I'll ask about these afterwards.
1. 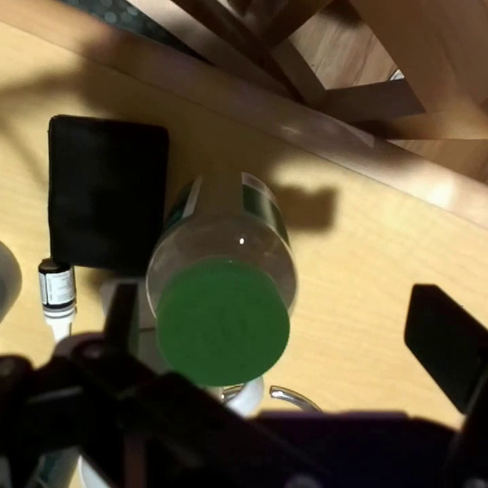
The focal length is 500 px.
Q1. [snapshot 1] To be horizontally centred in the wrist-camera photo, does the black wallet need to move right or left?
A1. right

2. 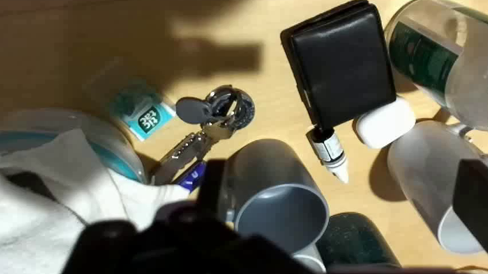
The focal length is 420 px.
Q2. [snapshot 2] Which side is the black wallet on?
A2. right

